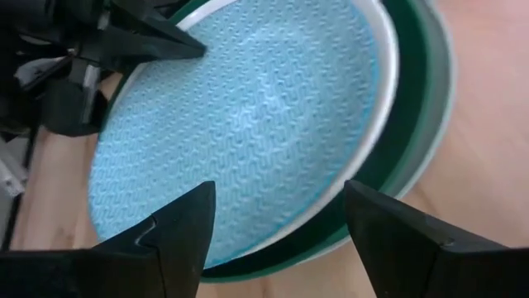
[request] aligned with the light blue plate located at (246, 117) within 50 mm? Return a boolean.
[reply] true
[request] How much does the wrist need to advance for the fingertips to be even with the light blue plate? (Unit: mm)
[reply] 89
